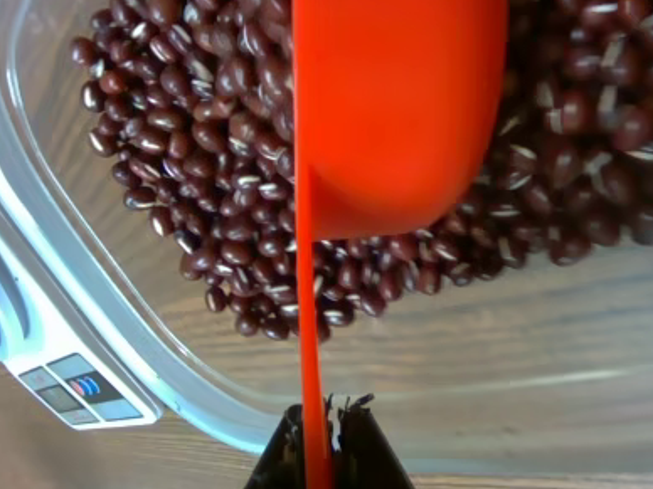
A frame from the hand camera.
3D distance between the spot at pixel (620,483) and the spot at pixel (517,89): 0.142 m
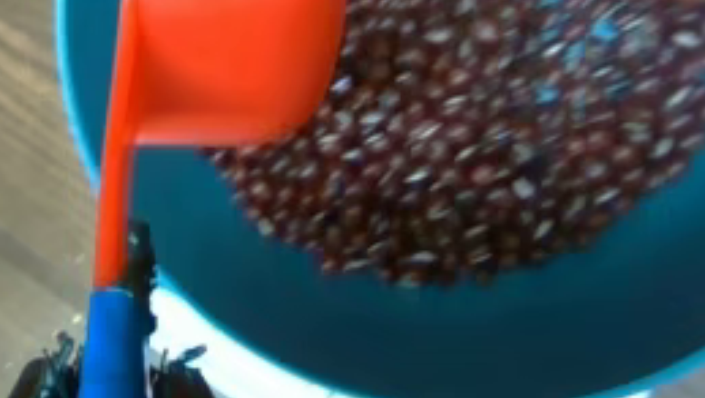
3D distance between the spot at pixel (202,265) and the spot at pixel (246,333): 0.021 m
